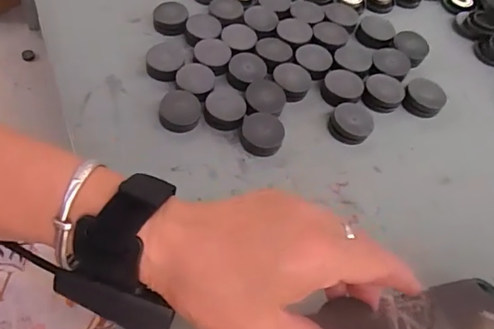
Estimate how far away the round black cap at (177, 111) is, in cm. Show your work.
Endpoints: (158, 112), (201, 112)
Physical size ≈ 3.5 cm
Apparent size = 201 − 158 = 43 px
Focal length ≈ 470 px
Depth = focal length × physical size ÷ apparent size = 470 × 3.5 ÷ 43 = 38.3 cm
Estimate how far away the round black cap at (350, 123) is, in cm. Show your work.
Endpoints: (327, 123), (374, 123)
Physical size ≈ 3.8 cm
Apparent size = 374 − 327 = 47 px
Depth = focal length × physical size ÷ apparent size = 470 × 3.8 ÷ 47 = 38.0 cm
